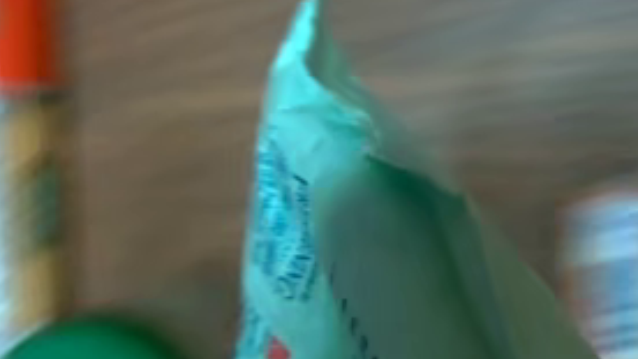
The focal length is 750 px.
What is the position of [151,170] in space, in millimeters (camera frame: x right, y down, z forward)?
(-61, -3, 287)

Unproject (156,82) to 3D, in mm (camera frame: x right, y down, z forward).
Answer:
(-58, -34, 284)

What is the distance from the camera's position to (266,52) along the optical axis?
27.1cm

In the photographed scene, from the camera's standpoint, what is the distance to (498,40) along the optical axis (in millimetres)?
248

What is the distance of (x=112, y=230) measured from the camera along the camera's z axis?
293mm

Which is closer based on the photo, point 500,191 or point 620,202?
point 620,202

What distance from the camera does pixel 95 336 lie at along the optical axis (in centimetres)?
20.4

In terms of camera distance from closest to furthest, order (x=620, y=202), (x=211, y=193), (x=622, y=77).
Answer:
(x=620, y=202) → (x=622, y=77) → (x=211, y=193)

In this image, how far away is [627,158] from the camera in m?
0.237

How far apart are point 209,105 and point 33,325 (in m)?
0.104

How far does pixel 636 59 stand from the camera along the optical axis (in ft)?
0.771

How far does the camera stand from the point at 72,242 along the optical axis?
0.979 ft

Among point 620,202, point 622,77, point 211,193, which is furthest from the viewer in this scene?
point 211,193

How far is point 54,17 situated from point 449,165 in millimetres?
155

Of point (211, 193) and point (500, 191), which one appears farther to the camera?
point (211, 193)

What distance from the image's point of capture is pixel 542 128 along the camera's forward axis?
0.245 m

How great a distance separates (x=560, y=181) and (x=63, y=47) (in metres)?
0.186

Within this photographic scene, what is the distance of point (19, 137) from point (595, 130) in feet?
0.651

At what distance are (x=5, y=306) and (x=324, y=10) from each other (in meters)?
0.155

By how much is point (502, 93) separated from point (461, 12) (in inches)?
1.17

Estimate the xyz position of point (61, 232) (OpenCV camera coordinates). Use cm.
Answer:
(-9.7, 2.1, 29.7)

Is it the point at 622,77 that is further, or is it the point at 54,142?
the point at 54,142

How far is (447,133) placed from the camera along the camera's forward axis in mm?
254
